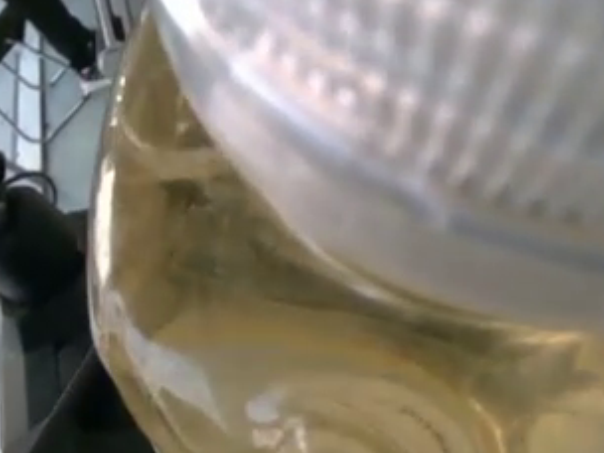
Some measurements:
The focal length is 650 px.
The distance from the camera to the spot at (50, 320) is fifty-four centimetres.
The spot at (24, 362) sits fifty-two centimetres from the camera.
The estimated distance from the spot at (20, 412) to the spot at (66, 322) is eight centimetres.
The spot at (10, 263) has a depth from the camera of fifty-two centimetres.
